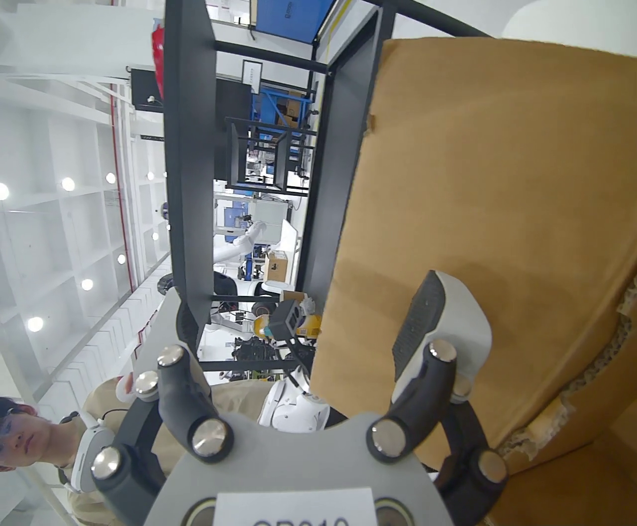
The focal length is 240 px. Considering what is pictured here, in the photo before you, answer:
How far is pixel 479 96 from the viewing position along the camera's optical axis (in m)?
0.098

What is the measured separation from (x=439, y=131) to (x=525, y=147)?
0.037 metres

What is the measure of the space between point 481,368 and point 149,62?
4.085 metres

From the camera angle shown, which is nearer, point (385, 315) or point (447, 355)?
point (447, 355)

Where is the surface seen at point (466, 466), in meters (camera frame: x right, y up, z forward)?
(0.045, -0.058, 0.065)

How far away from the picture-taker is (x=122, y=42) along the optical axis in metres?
2.462

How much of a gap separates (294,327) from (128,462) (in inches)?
11.87

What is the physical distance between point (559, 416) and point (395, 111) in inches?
6.85

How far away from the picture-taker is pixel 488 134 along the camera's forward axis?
9.9 centimetres

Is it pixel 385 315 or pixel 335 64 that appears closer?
pixel 385 315

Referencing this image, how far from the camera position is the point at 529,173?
0.303 feet

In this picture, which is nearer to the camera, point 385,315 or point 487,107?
point 487,107

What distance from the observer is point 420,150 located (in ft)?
0.392

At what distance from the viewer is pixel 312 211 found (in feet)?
2.517

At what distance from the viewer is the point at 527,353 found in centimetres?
10.9

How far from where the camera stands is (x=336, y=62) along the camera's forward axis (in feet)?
1.877

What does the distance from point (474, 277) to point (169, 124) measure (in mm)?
478

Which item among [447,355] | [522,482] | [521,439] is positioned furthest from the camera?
[522,482]

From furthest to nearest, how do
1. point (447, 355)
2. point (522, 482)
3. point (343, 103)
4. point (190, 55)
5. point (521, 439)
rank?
point (343, 103) → point (190, 55) → point (522, 482) → point (521, 439) → point (447, 355)

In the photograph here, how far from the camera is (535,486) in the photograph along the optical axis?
5.64 inches

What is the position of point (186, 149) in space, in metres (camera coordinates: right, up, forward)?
(-0.232, 0.215, 0.437)

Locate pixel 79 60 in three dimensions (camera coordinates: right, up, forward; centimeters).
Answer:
(-268.6, 239.1, 242.7)

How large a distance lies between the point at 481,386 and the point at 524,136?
12.3 cm
